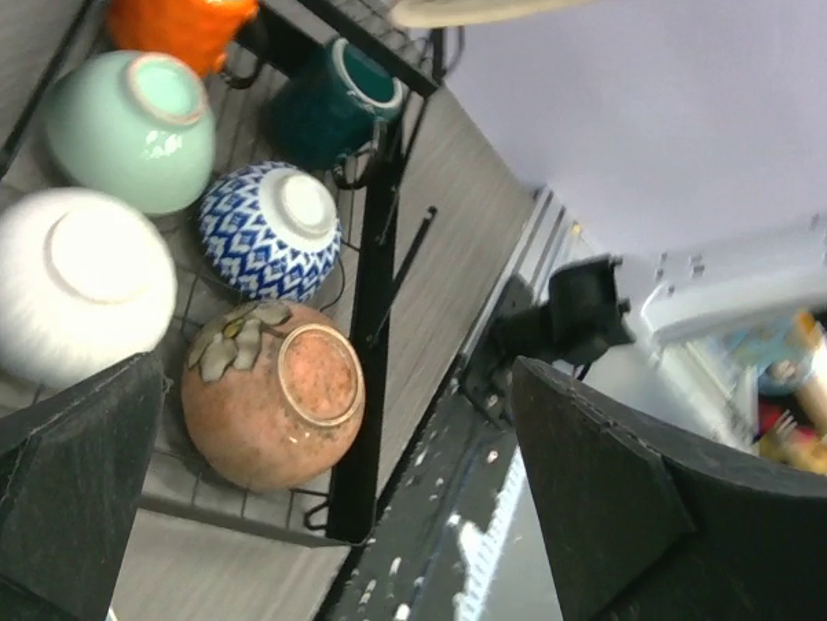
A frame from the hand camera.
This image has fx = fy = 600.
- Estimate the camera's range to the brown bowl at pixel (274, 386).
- 35.3 cm.
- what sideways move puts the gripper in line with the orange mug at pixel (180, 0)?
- Left 10.6 cm.
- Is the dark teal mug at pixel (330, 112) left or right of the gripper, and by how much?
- Left 0.7 cm.
